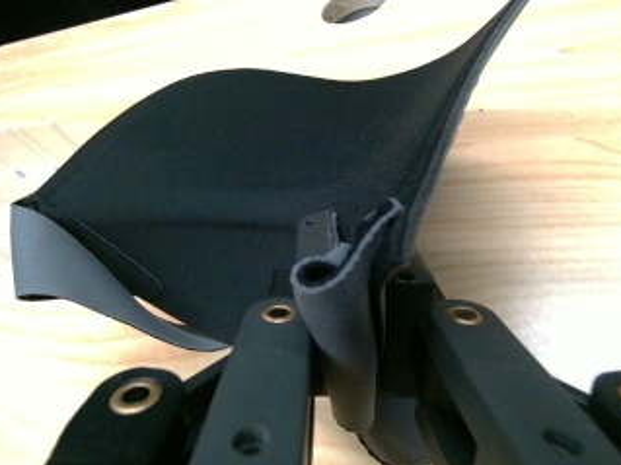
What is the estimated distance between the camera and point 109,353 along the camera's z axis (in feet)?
0.647

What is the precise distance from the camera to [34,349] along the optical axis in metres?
0.216

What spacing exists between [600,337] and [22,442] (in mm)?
233

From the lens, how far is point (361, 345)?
72 millimetres

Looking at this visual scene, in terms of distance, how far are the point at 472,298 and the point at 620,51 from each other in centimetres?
14.5

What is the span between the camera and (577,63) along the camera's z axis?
0.201 metres

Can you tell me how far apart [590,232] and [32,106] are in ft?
1.543

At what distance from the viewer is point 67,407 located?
7.41 inches

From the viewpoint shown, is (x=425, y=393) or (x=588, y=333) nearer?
(x=425, y=393)

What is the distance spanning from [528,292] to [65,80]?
17.86 inches

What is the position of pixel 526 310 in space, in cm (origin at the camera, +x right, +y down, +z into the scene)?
(7.5, 2.7, 14.5)

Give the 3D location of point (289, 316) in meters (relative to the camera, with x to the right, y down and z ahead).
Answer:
(-0.004, 0.015, 0.077)

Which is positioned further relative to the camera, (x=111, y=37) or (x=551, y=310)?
(x=111, y=37)

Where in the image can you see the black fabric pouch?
(232,183)

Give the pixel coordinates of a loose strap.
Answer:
(76, 283)

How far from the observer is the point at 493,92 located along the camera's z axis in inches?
8.22

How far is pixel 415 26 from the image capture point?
0.892 feet

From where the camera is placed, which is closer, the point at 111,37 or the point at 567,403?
the point at 567,403

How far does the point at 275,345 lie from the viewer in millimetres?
68
